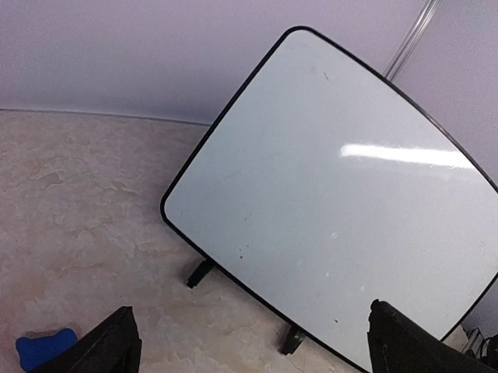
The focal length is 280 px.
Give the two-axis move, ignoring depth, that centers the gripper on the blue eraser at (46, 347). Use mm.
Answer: Move the gripper 200 millimeters to the left and 135 millimeters down.
